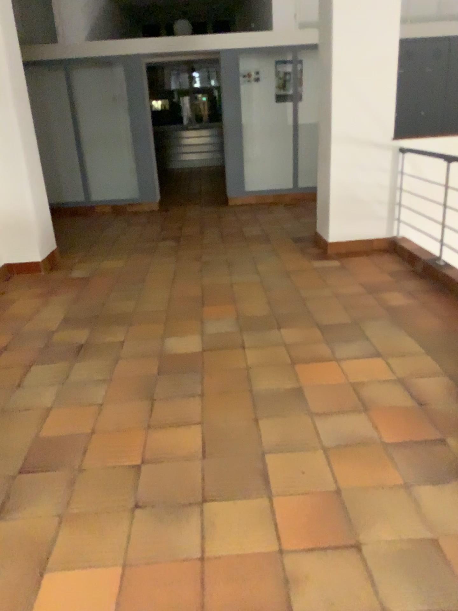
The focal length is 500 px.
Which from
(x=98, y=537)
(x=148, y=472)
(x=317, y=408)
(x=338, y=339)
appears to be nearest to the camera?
(x=98, y=537)

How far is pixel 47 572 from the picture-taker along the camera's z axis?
1596mm

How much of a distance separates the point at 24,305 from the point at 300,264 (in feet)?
7.82

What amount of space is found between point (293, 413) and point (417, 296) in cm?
178

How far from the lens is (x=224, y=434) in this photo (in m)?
2.23

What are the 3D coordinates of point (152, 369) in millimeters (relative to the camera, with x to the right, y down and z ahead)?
(-428, 404, 2844)

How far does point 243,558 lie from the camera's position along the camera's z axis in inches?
63.5

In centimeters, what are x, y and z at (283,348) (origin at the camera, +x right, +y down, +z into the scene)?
(33, 30, 300)

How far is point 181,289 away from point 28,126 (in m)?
2.17

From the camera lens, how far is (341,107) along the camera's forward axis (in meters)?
4.45

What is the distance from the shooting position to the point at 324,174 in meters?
4.71

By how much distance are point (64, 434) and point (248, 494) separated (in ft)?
3.08

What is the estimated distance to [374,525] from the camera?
169cm

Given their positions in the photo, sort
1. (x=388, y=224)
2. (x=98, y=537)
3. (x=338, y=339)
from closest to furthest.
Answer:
(x=98, y=537)
(x=338, y=339)
(x=388, y=224)

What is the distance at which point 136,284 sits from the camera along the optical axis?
4.27m

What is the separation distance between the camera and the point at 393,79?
175 inches

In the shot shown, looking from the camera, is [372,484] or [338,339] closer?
[372,484]

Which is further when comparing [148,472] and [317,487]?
[148,472]

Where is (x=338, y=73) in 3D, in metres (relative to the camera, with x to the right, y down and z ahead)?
(0.96, -1.95, 4.35)

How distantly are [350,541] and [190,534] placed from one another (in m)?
0.53

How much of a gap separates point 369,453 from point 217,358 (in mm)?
1132

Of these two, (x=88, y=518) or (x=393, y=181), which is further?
(x=393, y=181)

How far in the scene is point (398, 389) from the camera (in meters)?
2.48
